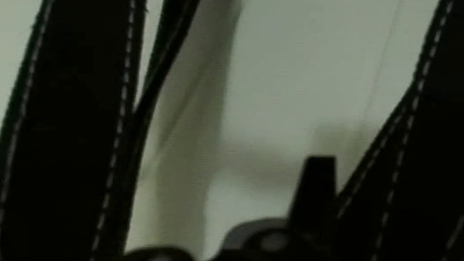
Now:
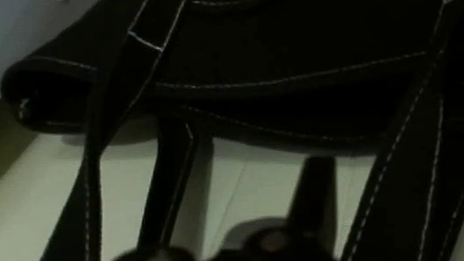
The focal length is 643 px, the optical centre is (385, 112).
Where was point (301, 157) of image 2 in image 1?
out of view
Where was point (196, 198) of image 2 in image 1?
out of view
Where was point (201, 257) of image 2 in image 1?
out of view
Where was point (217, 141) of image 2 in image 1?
out of view
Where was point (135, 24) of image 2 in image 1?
out of view
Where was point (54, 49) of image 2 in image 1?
out of view
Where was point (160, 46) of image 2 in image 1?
out of view
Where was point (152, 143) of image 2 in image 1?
out of view
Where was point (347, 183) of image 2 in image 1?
out of view
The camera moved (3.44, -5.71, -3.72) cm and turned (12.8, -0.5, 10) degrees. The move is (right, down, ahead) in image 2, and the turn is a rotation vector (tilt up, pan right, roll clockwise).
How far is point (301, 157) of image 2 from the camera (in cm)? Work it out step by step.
Same point in image 1: out of view, so can't triangulate
Depth: about 43.8 cm
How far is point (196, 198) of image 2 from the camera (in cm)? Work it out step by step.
Same point in image 1: out of view, so can't triangulate
Depth: about 42.6 cm
